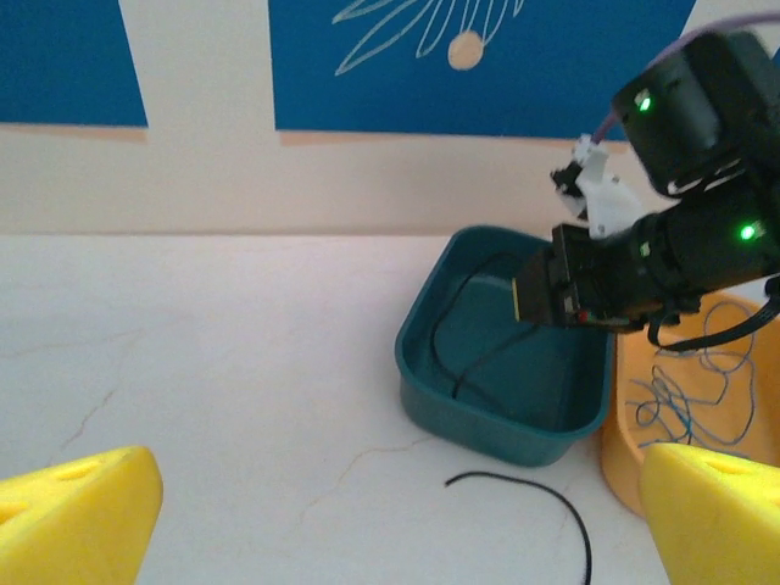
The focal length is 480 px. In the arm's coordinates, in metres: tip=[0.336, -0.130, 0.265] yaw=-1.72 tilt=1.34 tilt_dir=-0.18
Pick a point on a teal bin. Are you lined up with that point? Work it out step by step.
Teal bin: pixel (488, 421)
Going straight down, the gripper lands: below the picture
Offset right in the picture ≈ 0.085 m
Offset up in the picture ≈ 0.149 m
Picture right, in the arm's axes = (cos(yaw), sin(yaw)) = (cos(-1.72), sin(-1.72)) = (-0.149, -0.989)
Picture up, in the arm's axes = (-sin(yaw), cos(yaw)) = (0.989, -0.149)
Move = offset right × picture right + offset up × picture up = 0.085 × (-0.149, -0.989) + 0.149 × (0.989, -0.149) = (0.135, -0.106) m
New position = tip + move = (0.336, -0.130) + (0.135, -0.106) = (0.471, -0.236) m
Distance to move = √(0.135² + (-0.106)²) = 0.172 m
Lined up (within 0.02 m)? 0.172 ≥ 0.02, so no
